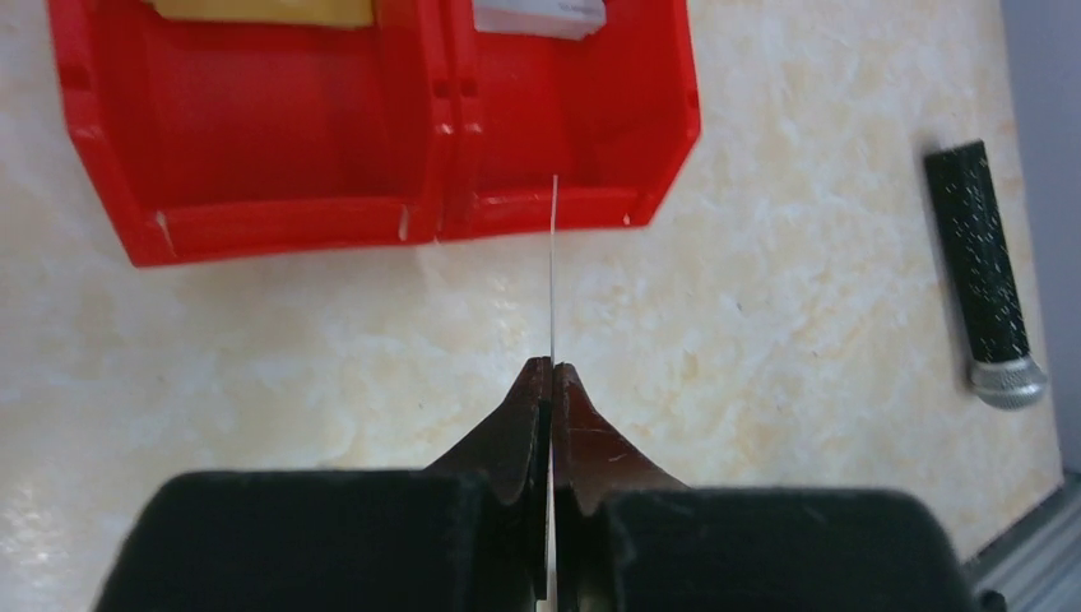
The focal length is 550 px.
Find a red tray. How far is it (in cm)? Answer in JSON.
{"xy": [275, 139], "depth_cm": 25.4}
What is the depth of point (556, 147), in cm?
31.5
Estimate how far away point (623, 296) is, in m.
0.339
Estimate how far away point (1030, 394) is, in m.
0.451
